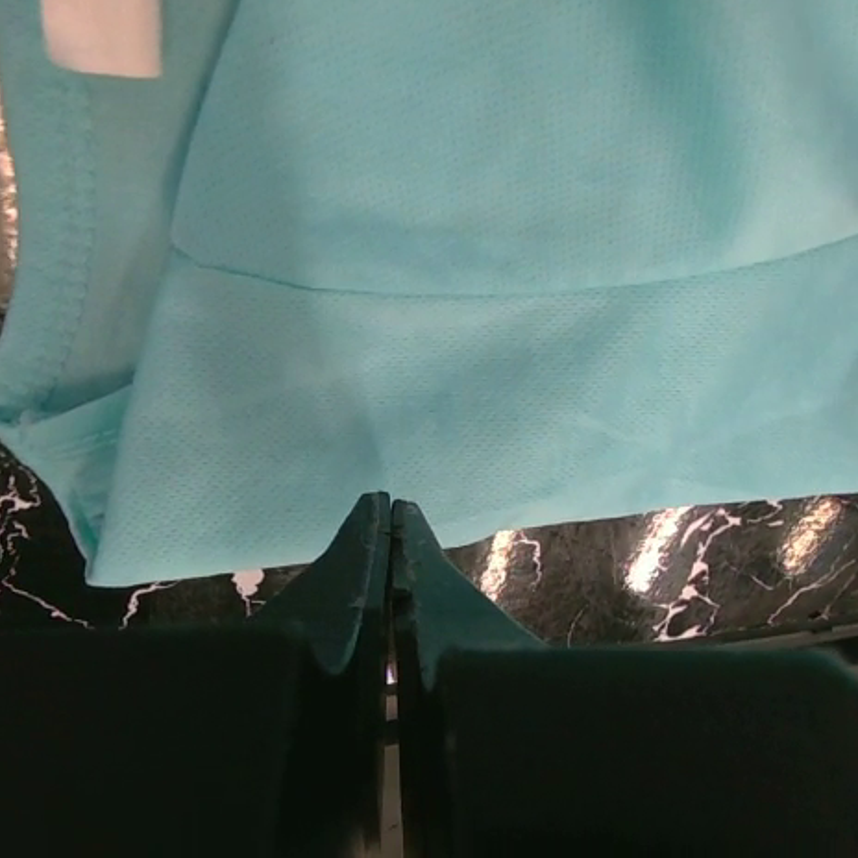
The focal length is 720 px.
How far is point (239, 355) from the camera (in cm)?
14.6
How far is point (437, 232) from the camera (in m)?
0.142
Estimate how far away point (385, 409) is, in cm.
16.1
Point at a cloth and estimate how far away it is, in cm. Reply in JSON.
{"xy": [503, 248], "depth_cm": 14.7}
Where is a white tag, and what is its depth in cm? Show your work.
Pixel: (100, 15)
Opposite edges: (43, 24), (159, 24)
Size in pixels = 159 − 43 = 116 px
Physical size ≈ 1.7 cm
Depth = focal length × physical size ÷ size in pixels = 720 × 1.7 ÷ 116 = 10.6 cm
